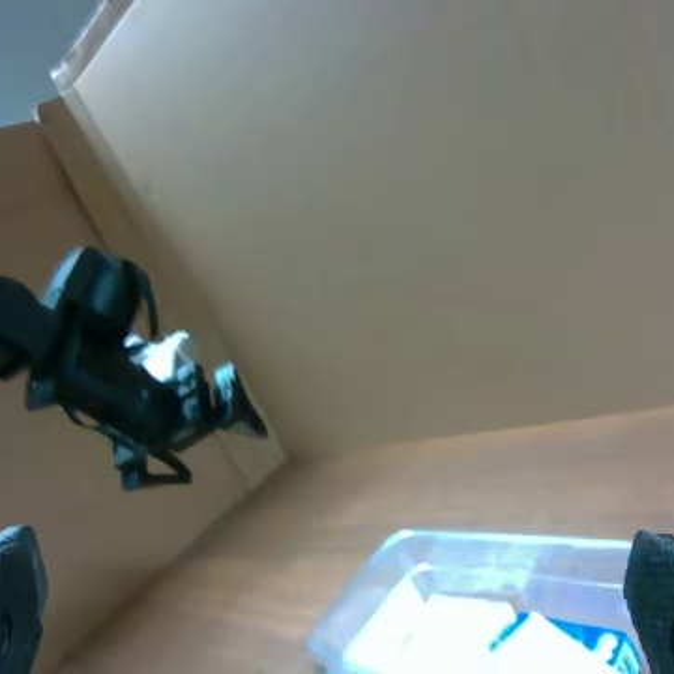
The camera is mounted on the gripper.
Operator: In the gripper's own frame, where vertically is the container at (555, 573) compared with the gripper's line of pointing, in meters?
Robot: Moving 0.249 metres down aligns it.
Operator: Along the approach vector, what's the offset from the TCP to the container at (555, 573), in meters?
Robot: 0.237 metres in the pointing direction.
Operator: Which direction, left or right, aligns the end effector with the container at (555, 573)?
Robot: The container at (555, 573)? right.
